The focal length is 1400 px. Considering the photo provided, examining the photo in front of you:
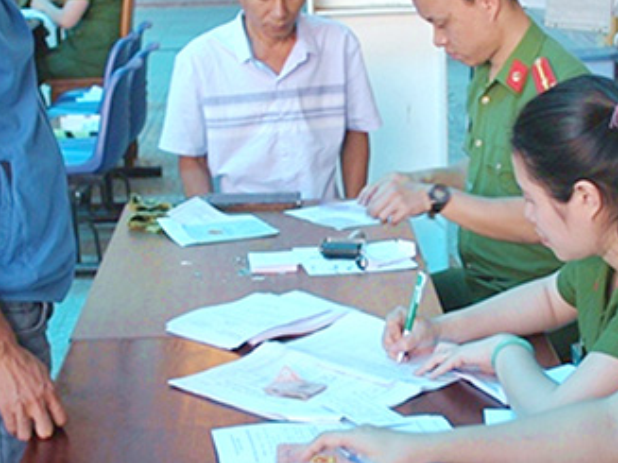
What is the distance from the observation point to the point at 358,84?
385 centimetres

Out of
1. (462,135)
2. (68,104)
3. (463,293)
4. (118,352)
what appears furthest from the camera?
(462,135)

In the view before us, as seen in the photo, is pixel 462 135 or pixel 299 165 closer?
pixel 299 165

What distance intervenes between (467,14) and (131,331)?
3.68 feet

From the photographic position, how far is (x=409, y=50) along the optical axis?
15.1 ft

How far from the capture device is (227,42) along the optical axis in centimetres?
372

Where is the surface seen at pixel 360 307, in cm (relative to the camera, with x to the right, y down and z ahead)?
(9, 14, 260)

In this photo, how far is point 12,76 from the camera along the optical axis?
6.77 ft

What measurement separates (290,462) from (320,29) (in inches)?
83.4

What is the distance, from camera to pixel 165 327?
252 cm

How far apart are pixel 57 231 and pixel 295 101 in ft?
5.38

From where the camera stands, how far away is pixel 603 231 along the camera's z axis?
2091 millimetres

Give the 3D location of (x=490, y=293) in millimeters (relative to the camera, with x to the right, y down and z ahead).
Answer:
(417, 144, 3215)

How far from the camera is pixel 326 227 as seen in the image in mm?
3189

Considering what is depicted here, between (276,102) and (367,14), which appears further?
(367,14)

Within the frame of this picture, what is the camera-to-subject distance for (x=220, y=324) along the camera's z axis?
98.8 inches

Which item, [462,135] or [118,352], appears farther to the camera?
[462,135]

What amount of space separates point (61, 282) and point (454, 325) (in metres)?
0.69

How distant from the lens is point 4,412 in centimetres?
205

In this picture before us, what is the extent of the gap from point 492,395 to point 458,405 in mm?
70

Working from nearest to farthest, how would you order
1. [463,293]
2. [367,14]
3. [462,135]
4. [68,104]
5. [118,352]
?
1. [118,352]
2. [463,293]
3. [367,14]
4. [68,104]
5. [462,135]

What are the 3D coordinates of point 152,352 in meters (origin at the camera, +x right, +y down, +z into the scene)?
(-0.26, 0.20, 2.41)

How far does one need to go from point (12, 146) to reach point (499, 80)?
1406 millimetres
